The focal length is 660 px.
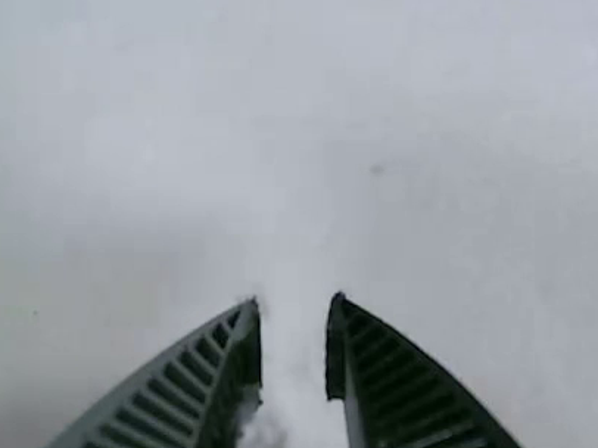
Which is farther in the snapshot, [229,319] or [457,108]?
[457,108]

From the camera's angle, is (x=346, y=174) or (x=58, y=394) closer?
(x=58, y=394)

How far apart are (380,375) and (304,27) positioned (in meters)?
0.138

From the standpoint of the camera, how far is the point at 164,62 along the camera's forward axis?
20.0cm

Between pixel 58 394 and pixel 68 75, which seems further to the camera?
pixel 68 75

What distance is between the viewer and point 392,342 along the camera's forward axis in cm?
11.9

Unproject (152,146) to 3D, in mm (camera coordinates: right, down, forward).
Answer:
(-42, -22, 189)

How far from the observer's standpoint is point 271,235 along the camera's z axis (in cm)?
18.5

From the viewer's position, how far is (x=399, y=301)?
0.185 m

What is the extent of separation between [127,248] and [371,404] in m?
0.096

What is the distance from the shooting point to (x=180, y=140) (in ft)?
0.626

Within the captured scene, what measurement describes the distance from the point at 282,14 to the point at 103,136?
71mm

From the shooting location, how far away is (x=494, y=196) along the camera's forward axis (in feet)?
0.664

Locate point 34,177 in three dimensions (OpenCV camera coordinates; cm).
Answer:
(-7.1, -1.3, 17.9)

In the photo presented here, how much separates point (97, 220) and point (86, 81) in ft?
0.144

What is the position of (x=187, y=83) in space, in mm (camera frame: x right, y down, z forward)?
(-34, -42, 198)

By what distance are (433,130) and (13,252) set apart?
0.414 feet

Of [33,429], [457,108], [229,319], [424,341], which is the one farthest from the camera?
[457,108]

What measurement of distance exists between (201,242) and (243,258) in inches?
0.49

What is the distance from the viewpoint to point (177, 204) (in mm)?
183

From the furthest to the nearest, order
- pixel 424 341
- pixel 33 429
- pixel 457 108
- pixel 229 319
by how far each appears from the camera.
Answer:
pixel 457 108
pixel 424 341
pixel 33 429
pixel 229 319

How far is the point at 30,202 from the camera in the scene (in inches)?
6.93

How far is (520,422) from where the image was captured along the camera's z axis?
0.585 feet
